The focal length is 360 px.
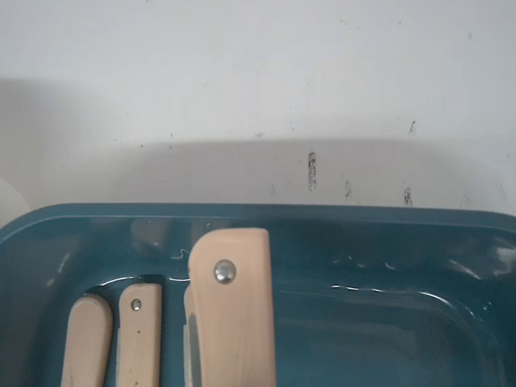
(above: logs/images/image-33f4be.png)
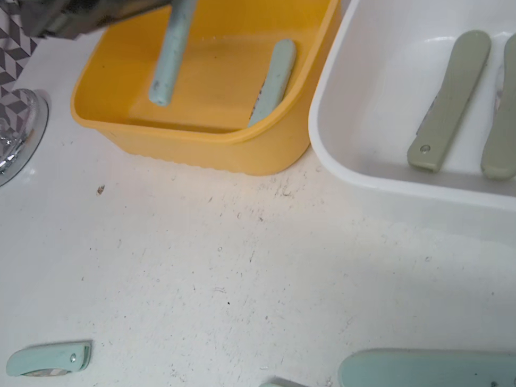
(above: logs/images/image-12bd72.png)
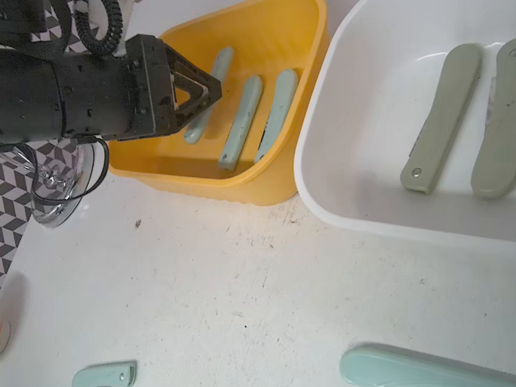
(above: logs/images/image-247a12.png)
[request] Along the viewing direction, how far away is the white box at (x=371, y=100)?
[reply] Approx. 32 centimetres.
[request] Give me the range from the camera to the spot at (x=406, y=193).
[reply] Approx. 28 centimetres.
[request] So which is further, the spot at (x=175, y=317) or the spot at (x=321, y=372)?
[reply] The spot at (x=175, y=317).
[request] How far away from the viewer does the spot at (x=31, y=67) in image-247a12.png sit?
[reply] Approx. 23 centimetres.
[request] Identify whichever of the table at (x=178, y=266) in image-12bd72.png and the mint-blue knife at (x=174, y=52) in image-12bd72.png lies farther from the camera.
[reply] The table.
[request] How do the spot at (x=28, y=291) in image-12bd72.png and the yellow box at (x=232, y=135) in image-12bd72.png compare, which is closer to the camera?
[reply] The yellow box at (x=232, y=135) in image-12bd72.png.
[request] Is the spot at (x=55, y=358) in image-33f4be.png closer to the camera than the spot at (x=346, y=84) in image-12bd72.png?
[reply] Yes.
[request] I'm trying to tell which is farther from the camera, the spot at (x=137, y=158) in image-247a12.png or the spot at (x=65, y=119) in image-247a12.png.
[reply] The spot at (x=137, y=158) in image-247a12.png.
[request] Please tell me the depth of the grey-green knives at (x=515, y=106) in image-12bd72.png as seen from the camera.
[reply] Approx. 25 centimetres.
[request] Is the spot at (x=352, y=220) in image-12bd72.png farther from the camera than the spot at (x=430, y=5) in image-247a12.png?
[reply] No.
